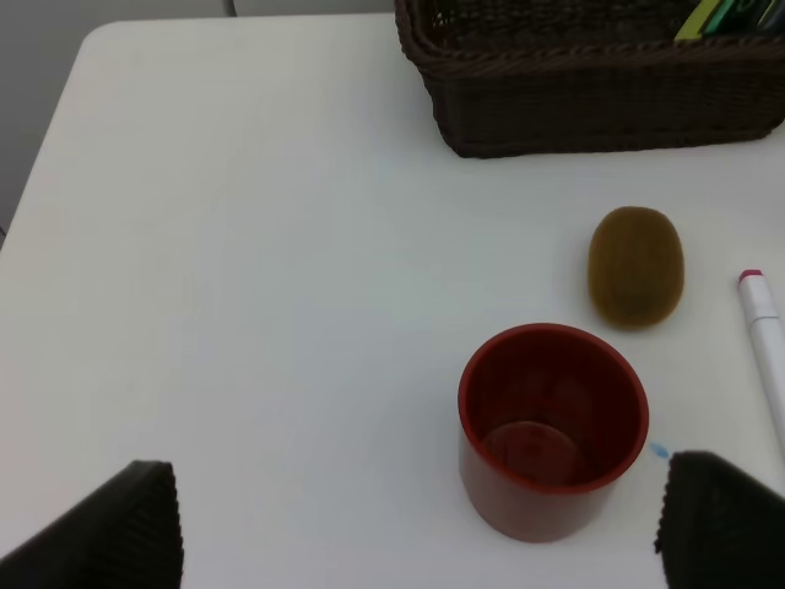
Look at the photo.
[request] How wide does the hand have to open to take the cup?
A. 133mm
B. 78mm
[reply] B. 78mm
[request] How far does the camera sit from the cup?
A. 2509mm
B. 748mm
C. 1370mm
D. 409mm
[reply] D. 409mm
